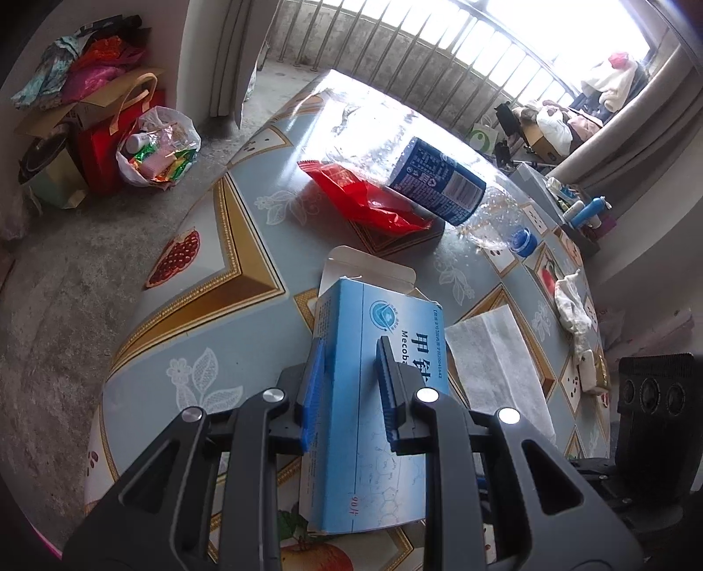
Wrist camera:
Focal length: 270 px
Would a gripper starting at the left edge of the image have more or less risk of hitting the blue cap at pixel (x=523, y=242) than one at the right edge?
less
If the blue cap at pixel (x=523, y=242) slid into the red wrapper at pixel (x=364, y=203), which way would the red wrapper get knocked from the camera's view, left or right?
left
